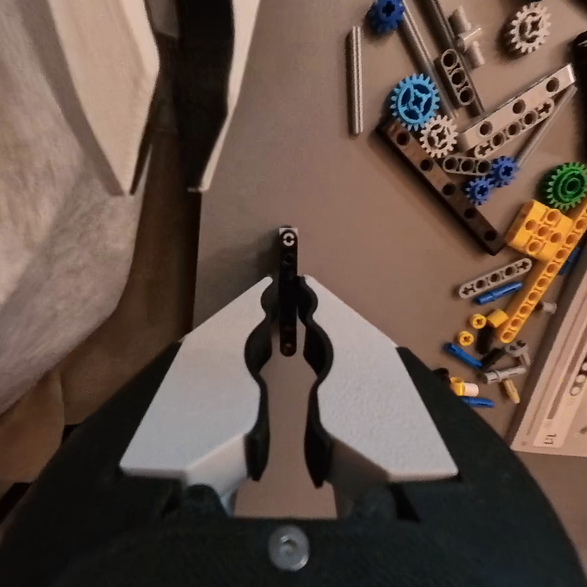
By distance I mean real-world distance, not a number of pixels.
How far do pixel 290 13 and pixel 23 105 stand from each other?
10.6 centimetres

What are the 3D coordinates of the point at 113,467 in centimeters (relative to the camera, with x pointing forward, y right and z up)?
(6.3, -3.3, -3.3)

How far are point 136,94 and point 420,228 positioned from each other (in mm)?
142

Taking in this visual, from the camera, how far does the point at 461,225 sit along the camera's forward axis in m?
0.176

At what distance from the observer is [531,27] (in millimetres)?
151

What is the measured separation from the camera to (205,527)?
1.98 inches

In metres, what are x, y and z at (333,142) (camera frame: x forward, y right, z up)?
(0.161, 0.018, 0.068)

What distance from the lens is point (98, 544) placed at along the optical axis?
5.1 cm

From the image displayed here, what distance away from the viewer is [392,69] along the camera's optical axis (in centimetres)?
15.6

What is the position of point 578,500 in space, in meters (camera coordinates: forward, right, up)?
(0.235, 0.197, -0.144)

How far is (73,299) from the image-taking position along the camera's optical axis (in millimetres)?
150

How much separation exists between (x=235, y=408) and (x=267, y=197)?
11.4 cm

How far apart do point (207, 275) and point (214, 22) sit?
0.104 meters

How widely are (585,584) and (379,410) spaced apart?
3.9 cm

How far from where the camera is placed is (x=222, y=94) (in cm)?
9.1

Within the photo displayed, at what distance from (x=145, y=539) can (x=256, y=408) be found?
31mm

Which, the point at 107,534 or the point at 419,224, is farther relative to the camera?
the point at 419,224

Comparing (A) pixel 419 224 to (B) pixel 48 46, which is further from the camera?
(A) pixel 419 224

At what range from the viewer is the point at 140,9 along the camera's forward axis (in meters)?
0.064

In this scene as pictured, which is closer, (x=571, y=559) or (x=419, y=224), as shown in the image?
(x=571, y=559)

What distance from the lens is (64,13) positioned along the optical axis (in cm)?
5.7
